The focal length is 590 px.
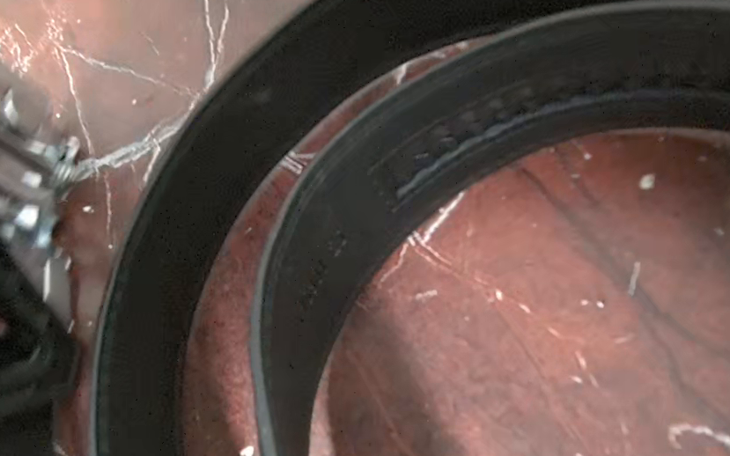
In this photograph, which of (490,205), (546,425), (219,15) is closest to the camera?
(546,425)

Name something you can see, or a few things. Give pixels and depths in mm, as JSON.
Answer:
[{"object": "loose belt", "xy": [169, 225], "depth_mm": 139}]

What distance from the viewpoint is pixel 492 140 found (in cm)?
13.9

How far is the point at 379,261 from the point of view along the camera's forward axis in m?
0.141

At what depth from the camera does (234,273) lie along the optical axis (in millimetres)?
151

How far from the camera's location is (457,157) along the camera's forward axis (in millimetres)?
139

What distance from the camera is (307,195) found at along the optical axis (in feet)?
0.401

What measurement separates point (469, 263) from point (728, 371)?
0.050 meters

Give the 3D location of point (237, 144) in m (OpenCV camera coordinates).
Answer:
(-0.033, -0.019, 0.149)

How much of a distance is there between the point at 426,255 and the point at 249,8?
9.8cm

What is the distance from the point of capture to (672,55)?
12.5cm

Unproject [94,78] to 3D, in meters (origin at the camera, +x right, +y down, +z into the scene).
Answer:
(-0.094, -0.048, 0.197)

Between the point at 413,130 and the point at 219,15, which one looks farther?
the point at 219,15

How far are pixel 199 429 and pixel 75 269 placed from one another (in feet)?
0.212

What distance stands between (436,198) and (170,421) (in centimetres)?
8.0

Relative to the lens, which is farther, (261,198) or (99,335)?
(261,198)

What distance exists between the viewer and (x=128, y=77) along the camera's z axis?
19.2 cm

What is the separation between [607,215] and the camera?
13.4 centimetres
